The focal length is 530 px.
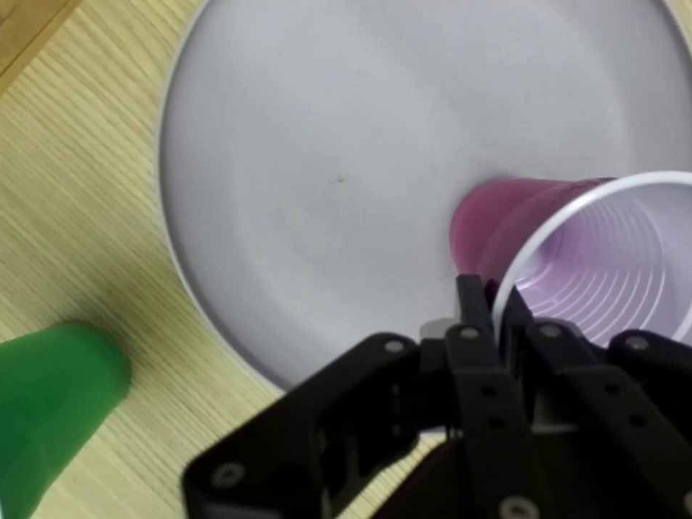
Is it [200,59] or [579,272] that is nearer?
[579,272]

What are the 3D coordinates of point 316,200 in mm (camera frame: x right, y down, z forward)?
(-15, -30, 271)

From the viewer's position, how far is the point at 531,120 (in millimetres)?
249

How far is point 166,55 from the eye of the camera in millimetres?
268

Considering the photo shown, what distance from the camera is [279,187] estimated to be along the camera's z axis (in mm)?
271

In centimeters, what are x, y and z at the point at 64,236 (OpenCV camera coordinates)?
(-15.0, -1.2, 29.6)

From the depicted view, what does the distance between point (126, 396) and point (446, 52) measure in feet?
0.839

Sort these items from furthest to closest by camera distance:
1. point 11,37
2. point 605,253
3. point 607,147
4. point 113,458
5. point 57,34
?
point 11,37 → point 113,458 → point 57,34 → point 607,147 → point 605,253

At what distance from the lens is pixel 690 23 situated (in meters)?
0.235

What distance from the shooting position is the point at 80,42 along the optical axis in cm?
27.2

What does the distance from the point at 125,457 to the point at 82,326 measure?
0.275 feet

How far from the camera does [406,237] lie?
0.269 meters

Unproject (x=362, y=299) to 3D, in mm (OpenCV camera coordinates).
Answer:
(9, 21, 279)

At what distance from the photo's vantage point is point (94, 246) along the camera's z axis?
29.5 cm

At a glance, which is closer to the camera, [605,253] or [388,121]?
[605,253]

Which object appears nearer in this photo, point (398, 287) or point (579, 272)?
point (579, 272)

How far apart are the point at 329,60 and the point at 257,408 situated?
7.58 inches

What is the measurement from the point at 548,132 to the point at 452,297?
96 mm

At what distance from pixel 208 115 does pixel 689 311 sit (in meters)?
0.224

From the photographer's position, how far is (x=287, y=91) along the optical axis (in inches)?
10.23

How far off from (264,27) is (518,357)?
7.93 inches

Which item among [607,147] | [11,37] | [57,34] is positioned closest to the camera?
[607,147]

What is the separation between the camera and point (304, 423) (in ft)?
0.313
